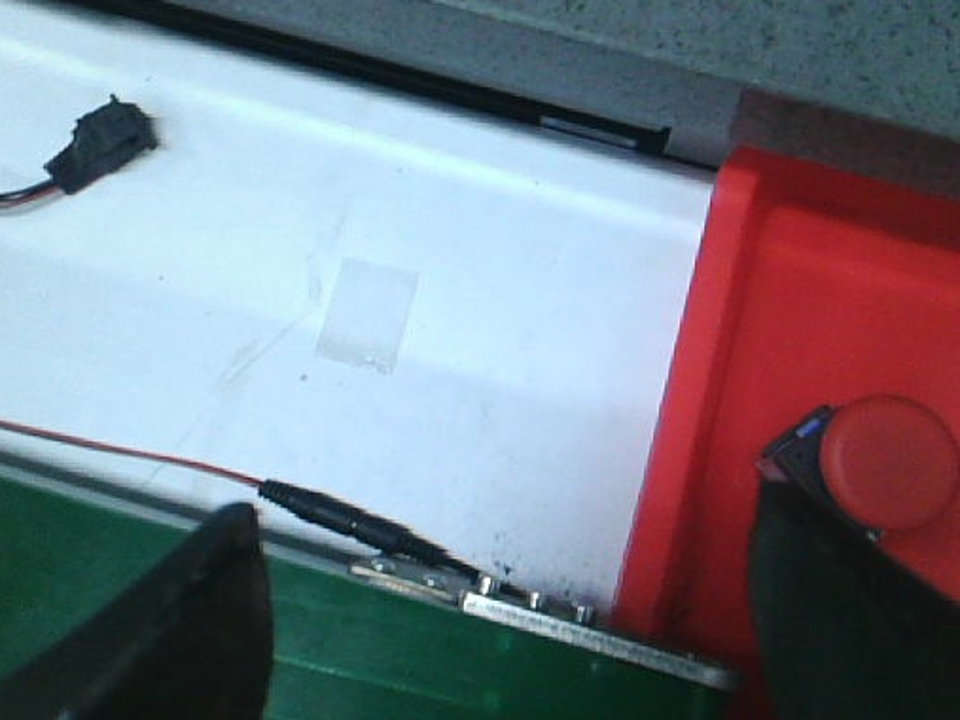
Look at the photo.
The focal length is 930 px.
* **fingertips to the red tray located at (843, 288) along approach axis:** 23.1 cm
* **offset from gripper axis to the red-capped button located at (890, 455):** 10.5 cm right / 5.8 cm down
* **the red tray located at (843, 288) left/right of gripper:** right
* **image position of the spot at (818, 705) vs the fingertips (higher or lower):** lower
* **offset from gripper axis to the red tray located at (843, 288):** 12.3 cm right / 4.4 cm down
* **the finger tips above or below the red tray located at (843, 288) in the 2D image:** below
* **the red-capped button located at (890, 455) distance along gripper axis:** 13.3 cm
